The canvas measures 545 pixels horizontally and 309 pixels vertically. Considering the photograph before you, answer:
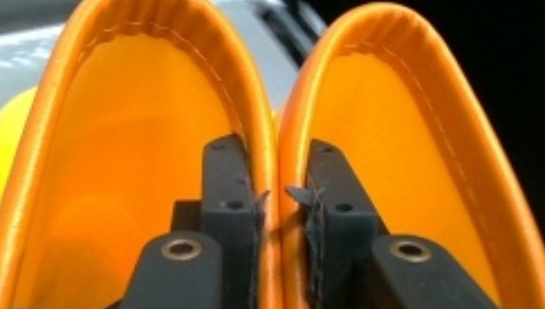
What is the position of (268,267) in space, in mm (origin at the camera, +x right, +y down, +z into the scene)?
(-1, 21, 90)

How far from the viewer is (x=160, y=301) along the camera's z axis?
6.3cm

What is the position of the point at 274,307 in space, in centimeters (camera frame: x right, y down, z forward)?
(0.0, 2.8, 8.7)

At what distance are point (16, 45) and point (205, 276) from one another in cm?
34.3

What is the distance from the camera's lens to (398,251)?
7.7 centimetres

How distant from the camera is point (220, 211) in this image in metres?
0.084

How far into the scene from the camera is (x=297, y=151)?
10.7cm

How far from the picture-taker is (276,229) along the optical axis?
9.6 centimetres

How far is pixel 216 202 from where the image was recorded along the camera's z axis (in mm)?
87

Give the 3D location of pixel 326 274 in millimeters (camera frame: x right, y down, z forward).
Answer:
(9, 21, 85)

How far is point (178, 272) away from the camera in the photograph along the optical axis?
69 mm

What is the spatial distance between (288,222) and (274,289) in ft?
0.045

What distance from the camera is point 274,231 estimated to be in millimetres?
95

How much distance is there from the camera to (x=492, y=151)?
18.3 centimetres
